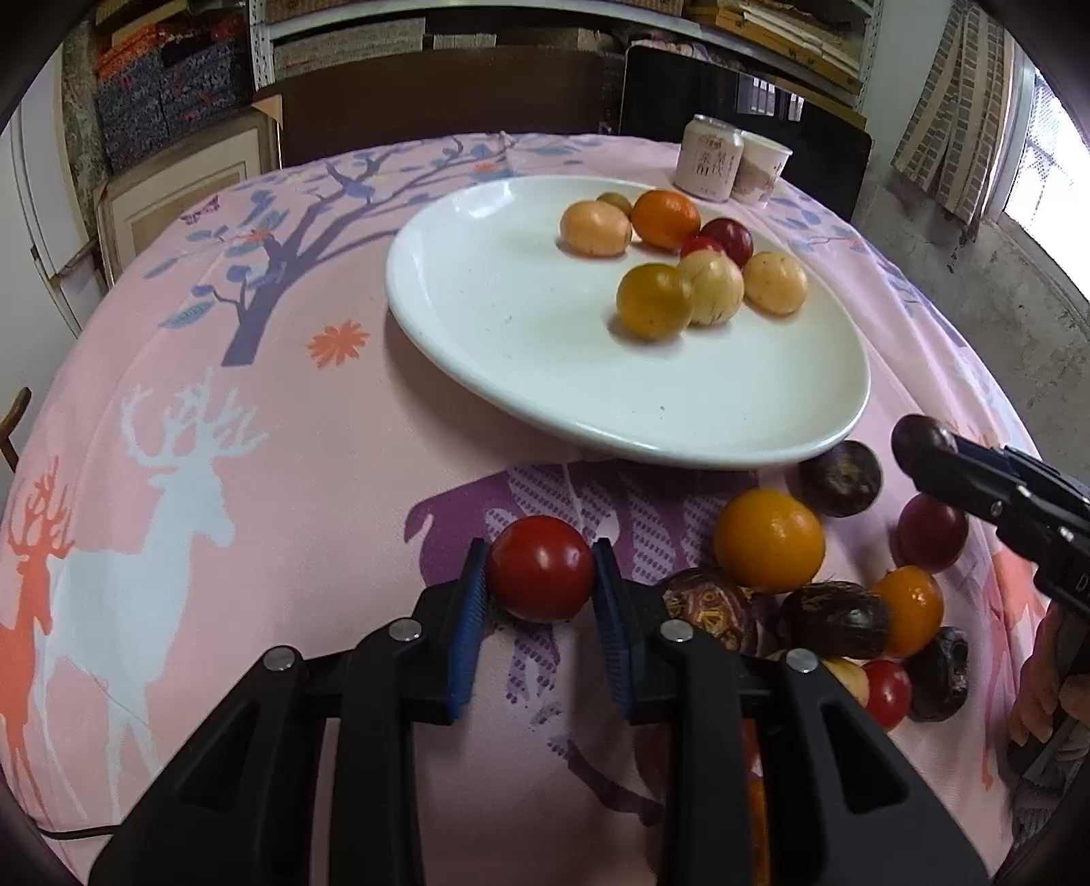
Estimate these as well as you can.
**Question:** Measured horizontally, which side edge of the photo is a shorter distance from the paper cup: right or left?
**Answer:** right

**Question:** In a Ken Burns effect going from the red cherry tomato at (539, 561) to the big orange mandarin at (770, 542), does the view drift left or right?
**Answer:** right

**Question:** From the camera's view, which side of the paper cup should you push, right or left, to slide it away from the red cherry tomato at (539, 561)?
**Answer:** left

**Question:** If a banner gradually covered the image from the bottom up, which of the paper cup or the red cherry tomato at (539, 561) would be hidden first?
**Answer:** the red cherry tomato

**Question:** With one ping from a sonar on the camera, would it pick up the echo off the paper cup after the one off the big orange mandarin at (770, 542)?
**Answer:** yes

